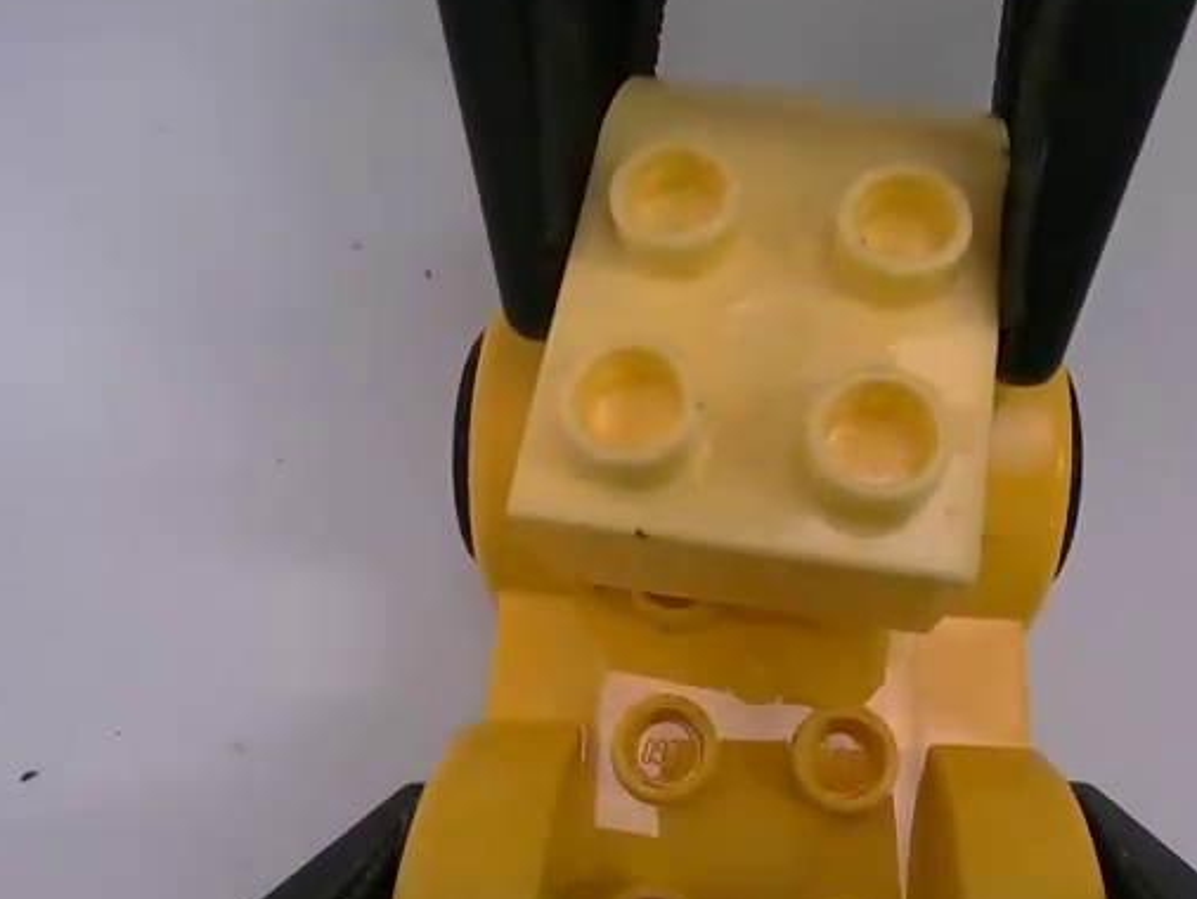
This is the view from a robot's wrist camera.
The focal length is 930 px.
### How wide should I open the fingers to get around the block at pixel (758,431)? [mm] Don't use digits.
thirty-two millimetres

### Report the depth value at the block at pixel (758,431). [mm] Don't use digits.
sixty-four millimetres

